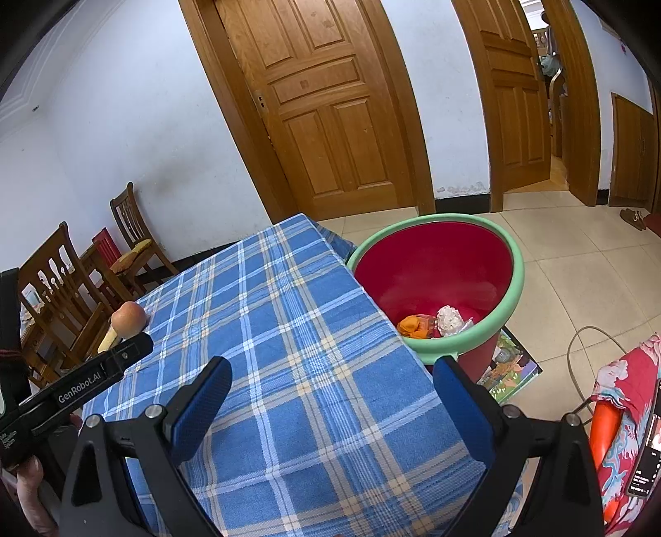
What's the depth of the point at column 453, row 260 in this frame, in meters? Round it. Around 0.41 m.
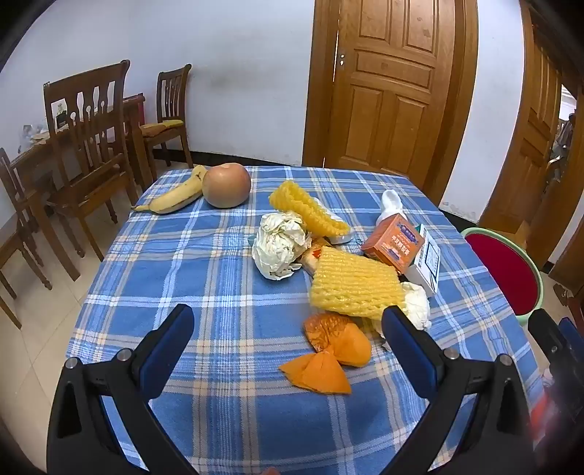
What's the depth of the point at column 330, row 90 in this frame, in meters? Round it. Around 1.25 m.
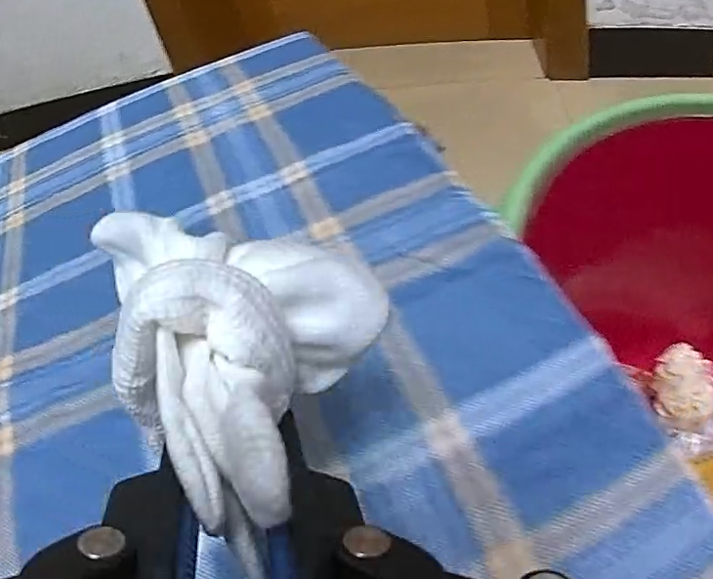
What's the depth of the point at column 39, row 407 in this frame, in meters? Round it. Around 0.21 m.
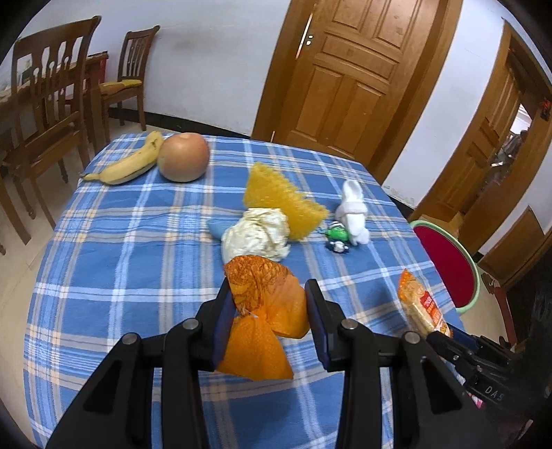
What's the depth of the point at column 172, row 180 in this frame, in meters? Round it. Around 0.26 m.
